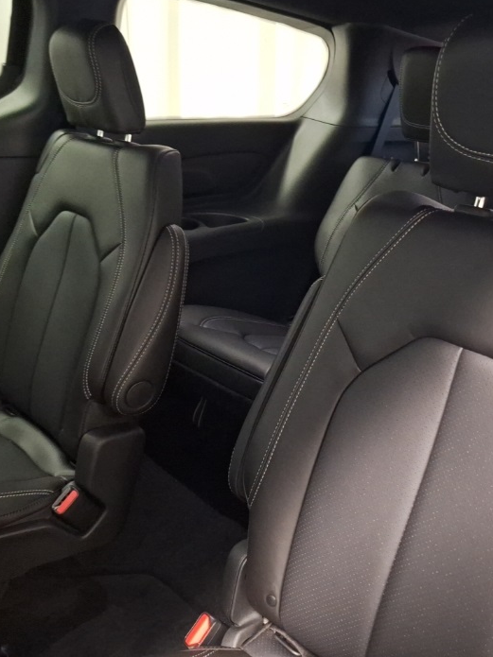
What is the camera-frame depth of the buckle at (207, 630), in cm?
90.8
